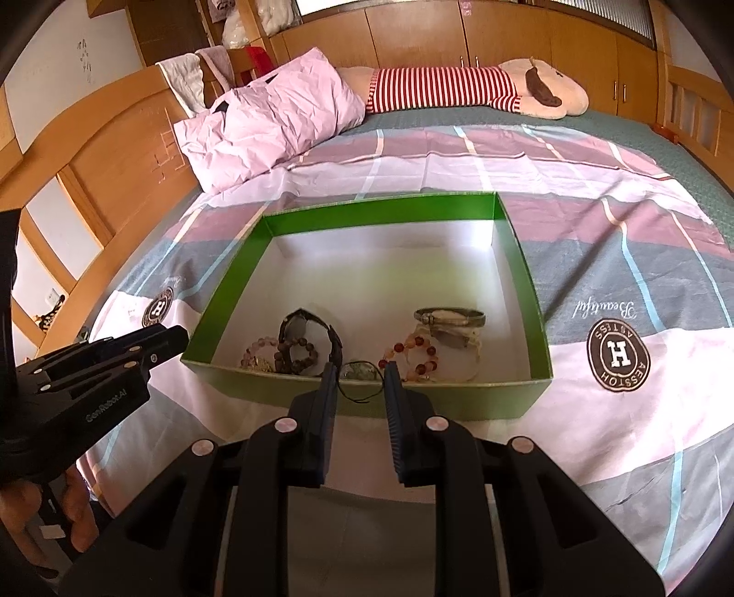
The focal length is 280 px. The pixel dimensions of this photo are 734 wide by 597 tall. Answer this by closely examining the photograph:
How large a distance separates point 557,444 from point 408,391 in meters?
0.168

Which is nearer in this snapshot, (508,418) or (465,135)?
(508,418)

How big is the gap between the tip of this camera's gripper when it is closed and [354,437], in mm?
106

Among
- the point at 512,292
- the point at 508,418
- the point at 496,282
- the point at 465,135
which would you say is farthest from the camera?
the point at 465,135

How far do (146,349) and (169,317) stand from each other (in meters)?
0.286

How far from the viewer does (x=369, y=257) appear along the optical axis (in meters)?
0.338

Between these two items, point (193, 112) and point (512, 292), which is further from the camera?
point (193, 112)

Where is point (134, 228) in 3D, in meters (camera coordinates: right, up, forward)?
(-0.571, 0.177, 0.521)

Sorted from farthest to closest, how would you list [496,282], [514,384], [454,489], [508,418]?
[496,282]
[508,418]
[514,384]
[454,489]

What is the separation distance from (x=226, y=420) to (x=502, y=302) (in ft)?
0.963

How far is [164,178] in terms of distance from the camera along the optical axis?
58.5 centimetres

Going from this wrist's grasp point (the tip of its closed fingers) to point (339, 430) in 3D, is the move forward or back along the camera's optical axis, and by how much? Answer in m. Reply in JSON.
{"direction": "forward", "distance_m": 0.084}

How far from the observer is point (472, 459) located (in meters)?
0.060

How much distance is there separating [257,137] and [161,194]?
306 mm

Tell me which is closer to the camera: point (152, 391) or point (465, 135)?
point (152, 391)

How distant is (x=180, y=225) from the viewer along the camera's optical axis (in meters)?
0.538

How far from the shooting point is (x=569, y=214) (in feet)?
1.031

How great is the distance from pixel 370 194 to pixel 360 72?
2.450 ft

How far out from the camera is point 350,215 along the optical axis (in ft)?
1.010

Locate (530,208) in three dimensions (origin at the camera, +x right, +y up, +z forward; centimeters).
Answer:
(24.2, 13.2, 34.0)

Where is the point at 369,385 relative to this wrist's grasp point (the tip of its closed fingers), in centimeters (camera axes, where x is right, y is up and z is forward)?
(0.3, -1.2, 2.8)

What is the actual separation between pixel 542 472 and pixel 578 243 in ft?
1.110

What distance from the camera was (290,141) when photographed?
63.9cm

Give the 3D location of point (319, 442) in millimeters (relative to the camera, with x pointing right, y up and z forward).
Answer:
(-12, -41, 73)

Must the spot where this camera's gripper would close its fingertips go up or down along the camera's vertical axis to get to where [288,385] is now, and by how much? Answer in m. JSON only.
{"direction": "down", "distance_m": 0.021}

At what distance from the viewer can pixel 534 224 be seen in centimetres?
31.7

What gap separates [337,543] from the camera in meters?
0.149
